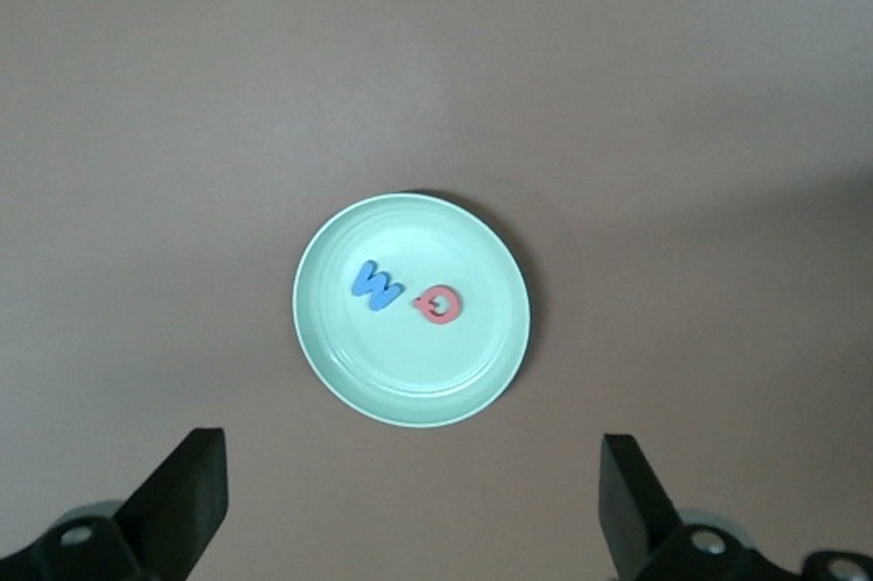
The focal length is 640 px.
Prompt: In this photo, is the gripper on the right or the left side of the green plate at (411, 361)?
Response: right

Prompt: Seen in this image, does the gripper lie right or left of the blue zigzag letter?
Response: right

